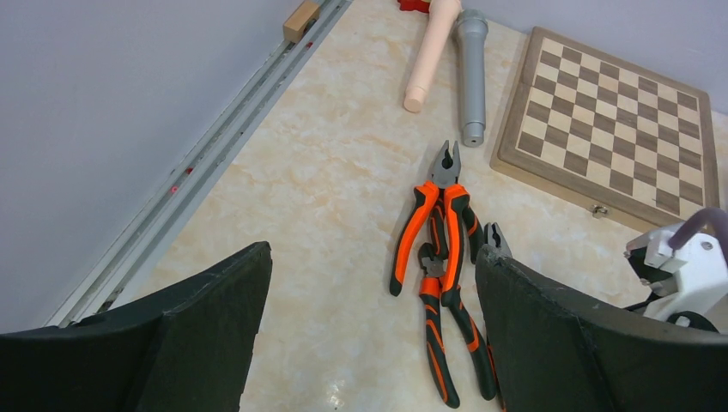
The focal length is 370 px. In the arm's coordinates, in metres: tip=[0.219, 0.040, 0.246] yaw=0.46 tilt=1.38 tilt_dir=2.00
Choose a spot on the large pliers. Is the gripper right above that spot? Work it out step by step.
Large pliers: at (440, 189)
Going straight down, the gripper lands at: (334, 344)
Offset right in the image ~ 0.109 m
Offset up in the image ~ 0.163 m
Image right, in the arm's axes = (cos(yaw), sin(yaw)) = (cos(0.46), sin(0.46)) = (0.896, 0.444)
Image up, in the arm's axes = (-sin(yaw), cos(yaw)) = (-0.444, 0.896)
Move = offset right * image right + offset up * image up = 0.109 * (0.896, 0.444) + 0.163 * (-0.444, 0.896) = (0.025, 0.194) m
Target = tip + move = (0.219, 0.040) + (0.025, 0.194) = (0.244, 0.234) m
Length of the move = sqrt(0.025**2 + 0.194**2) = 0.196 m
Lined up (within 0.02 m)? 0.196 >= 0.02, so no
